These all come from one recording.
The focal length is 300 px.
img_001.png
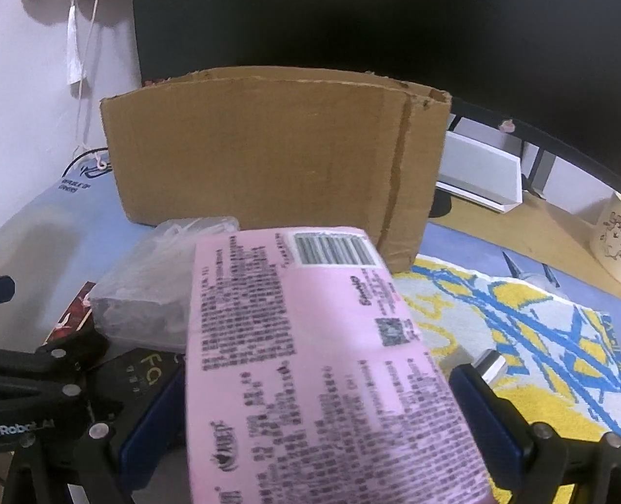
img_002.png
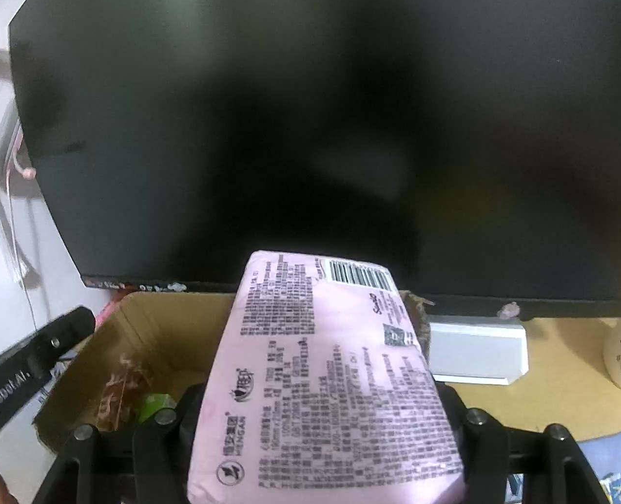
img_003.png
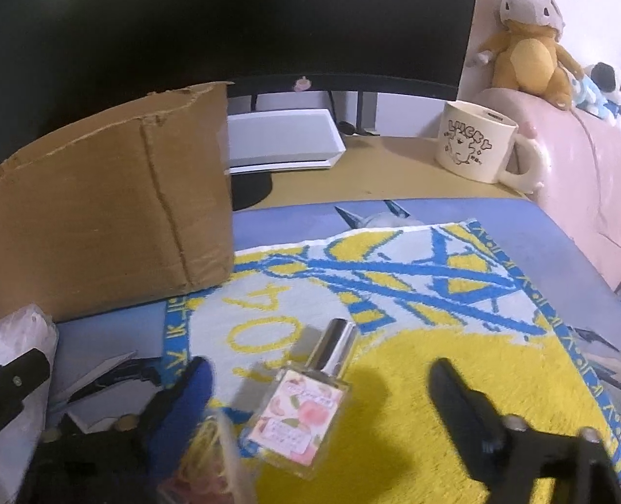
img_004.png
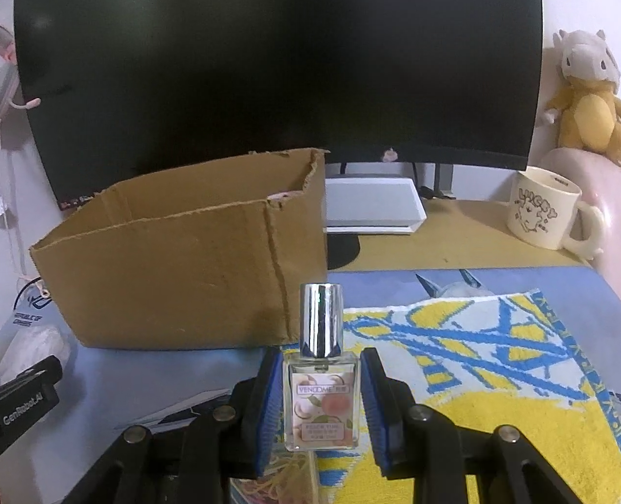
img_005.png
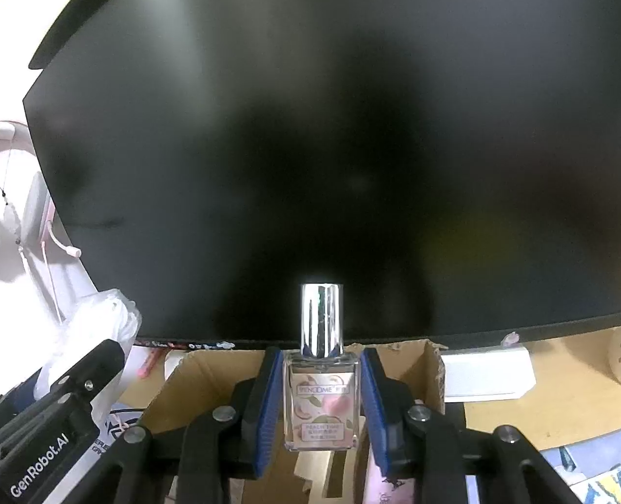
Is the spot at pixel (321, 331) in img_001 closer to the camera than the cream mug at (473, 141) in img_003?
yes
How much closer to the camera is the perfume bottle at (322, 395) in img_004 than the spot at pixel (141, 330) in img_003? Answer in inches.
1.9
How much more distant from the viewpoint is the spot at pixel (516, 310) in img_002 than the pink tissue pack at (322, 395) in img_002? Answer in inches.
4.2
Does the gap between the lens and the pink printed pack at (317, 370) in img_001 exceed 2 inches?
yes
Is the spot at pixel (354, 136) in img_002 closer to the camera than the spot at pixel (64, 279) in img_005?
yes
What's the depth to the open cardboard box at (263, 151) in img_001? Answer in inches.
5.7
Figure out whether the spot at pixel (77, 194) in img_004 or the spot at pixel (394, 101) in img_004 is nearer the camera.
spot at pixel (394, 101) in img_004
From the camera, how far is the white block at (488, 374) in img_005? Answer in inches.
9.1
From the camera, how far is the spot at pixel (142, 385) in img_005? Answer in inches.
15.5
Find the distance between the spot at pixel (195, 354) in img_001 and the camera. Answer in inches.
2.6
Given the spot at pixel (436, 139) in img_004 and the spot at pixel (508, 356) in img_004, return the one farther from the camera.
spot at pixel (436, 139) in img_004
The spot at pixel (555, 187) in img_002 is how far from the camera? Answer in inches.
4.9
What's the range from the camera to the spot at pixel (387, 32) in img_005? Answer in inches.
5.0
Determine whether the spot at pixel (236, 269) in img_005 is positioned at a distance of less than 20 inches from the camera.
yes
